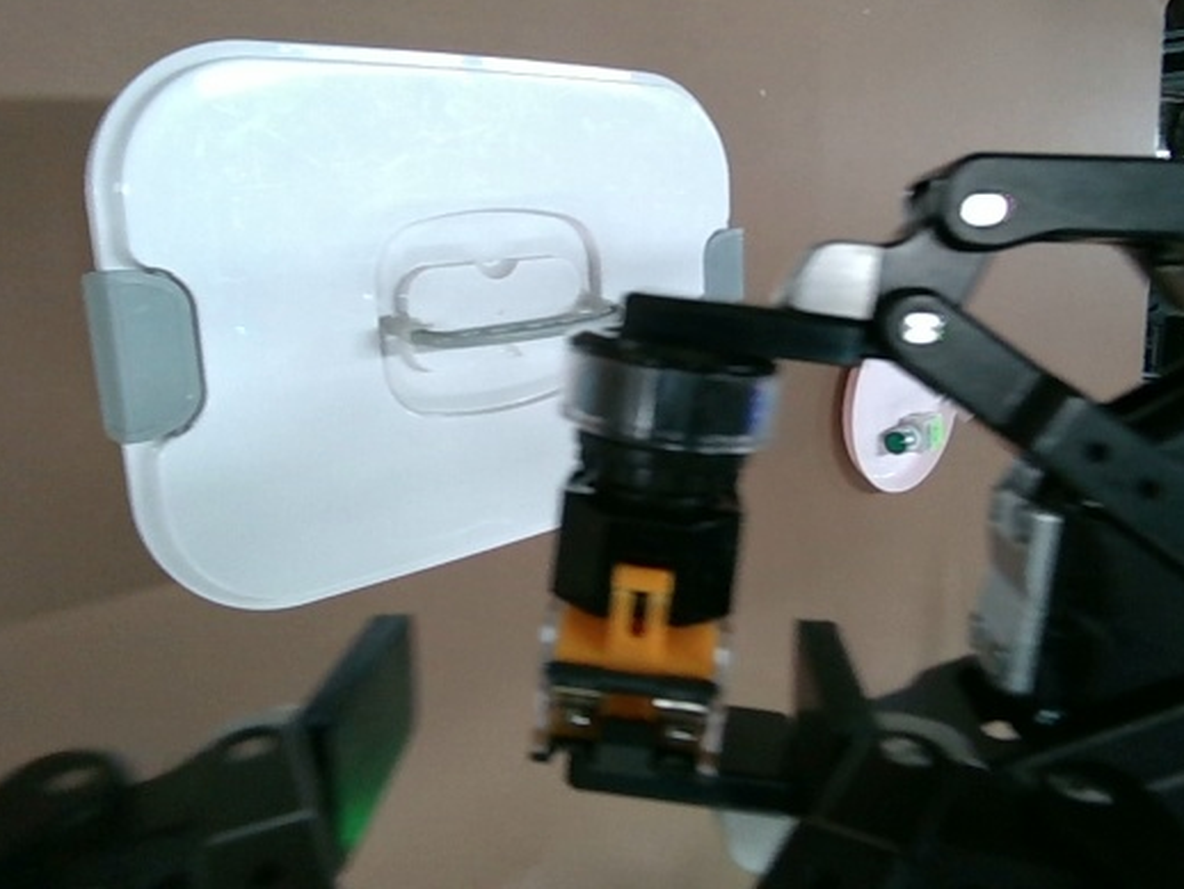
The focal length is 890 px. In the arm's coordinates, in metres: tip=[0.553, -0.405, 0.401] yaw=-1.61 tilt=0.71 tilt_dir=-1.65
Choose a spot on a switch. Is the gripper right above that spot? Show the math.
Switch: at (643, 570)
Where the gripper would land: (598, 685)
Error right in the image ≈ 0.000 m
Error up in the image ≈ 0.026 m
Image right, in the arm's axes = (cos(yaw), sin(yaw)) = (cos(-1.61), sin(-1.61)) = (-0.039, -0.999)
Image up, in the arm's axes = (-sin(yaw), cos(yaw)) = (0.999, -0.039)
Move = error right × image right + error up × image up = 0.000 × (-0.039, -0.999) + 0.026 × (0.999, -0.039) = (0.026, -0.001) m
Goal = tip + move = (0.553, -0.405) + (0.026, -0.001) = (0.579, -0.406) m
Distance to move = √(0.026² + (-0.001)²) = 0.026 m
Lined up (within 0.02 m)? 0.026 ≥ 0.02, so no
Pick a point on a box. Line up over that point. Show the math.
Box: at (305, 316)
Where the gripper would land: (598, 685)
Error right in the image ≈ 0.037 m (measured parallel to the ground, though from here the point appears left of the landing spot)
Error up in the image ≈ 0.055 m
Image right, in the arm's axes = (cos(yaw), sin(yaw)) = (cos(-1.61), sin(-1.61)) = (-0.039, -0.999)
Image up, in the arm's axes = (-sin(yaw), cos(yaw)) = (0.999, -0.039)
Move = error right × image right + error up × image up = 0.037 × (-0.039, -0.999) + 0.055 × (0.999, -0.039) = (0.054, -0.039) m
Goal = tip + move = (0.553, -0.405) + (0.054, -0.039) = (0.607, -0.444) m
Distance to move = √(0.054² + (-0.039)²) = 0.067 m
Lined up before moving (within 0.02 m)? 0.067 ≥ 0.02, so no
